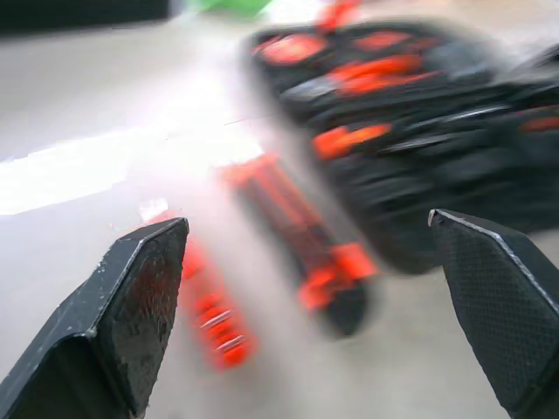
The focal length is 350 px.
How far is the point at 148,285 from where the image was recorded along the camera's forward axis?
0.233 feet

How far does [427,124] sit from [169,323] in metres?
0.246

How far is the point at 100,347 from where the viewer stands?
0.055 meters

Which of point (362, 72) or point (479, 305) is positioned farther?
point (362, 72)

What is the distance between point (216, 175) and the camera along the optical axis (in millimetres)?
231

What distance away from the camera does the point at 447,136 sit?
259 mm

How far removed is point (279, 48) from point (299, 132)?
0.106m

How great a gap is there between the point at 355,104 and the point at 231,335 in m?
0.191

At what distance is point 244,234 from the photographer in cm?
20.1

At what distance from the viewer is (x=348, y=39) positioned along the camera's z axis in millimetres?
345

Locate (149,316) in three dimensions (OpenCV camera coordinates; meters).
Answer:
(-0.027, 0.022, 0.072)

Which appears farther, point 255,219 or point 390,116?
point 390,116

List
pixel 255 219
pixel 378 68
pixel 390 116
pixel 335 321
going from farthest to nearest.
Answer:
pixel 378 68 → pixel 390 116 → pixel 255 219 → pixel 335 321

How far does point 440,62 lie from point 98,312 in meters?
0.375

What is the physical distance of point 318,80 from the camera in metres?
0.288

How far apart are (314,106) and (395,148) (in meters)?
0.070

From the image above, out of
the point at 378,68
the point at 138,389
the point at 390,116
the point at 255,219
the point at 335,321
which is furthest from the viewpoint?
the point at 378,68

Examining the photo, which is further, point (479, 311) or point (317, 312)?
point (317, 312)

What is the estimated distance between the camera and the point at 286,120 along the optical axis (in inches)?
10.83

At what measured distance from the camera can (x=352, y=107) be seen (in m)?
0.260

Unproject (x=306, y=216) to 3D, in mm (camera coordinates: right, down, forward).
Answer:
(15, 4, 204)

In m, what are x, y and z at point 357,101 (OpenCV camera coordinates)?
(0.060, -0.084, 0.268)
